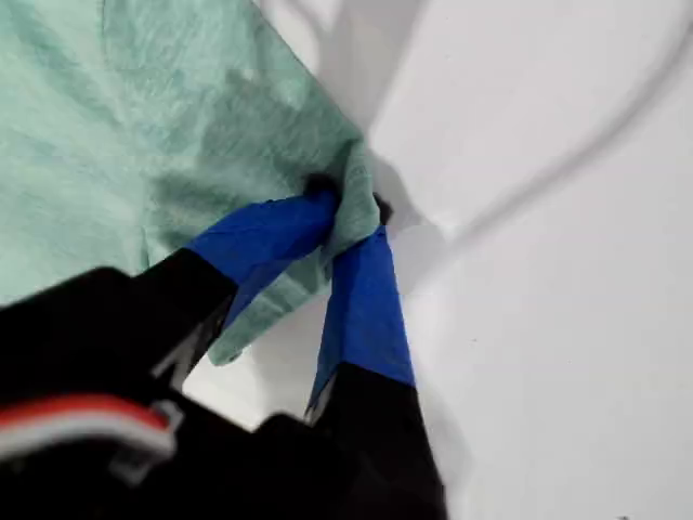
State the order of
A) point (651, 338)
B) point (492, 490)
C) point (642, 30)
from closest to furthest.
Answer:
point (642, 30)
point (651, 338)
point (492, 490)

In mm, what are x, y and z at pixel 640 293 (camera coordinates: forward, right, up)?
(183, 102, -11)

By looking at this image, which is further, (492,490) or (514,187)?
(492,490)

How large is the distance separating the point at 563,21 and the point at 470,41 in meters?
0.02

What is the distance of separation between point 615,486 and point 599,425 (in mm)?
43

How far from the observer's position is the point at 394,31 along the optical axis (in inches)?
6.05

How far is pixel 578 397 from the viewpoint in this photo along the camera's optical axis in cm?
21.7

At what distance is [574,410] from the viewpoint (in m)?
0.22

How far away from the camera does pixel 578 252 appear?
18.0 centimetres

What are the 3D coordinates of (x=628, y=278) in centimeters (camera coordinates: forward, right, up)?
(18.1, 9.7, -0.6)

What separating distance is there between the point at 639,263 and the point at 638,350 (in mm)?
40

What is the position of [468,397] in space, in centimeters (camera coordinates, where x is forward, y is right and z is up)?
(23.3, 5.5, -6.0)

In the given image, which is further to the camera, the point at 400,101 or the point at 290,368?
the point at 290,368

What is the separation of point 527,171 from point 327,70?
0.07 metres

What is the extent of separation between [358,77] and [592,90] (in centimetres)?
6.7

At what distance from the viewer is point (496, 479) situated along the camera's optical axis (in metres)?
0.26

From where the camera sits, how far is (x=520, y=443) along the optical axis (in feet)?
0.79

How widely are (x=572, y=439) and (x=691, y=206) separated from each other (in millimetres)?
118

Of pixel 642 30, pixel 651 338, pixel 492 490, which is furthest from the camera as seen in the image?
pixel 492 490

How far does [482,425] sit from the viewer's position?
24.0 centimetres

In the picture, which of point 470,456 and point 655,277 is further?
point 470,456

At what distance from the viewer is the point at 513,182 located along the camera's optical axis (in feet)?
0.56

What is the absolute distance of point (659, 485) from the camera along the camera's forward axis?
0.23 meters
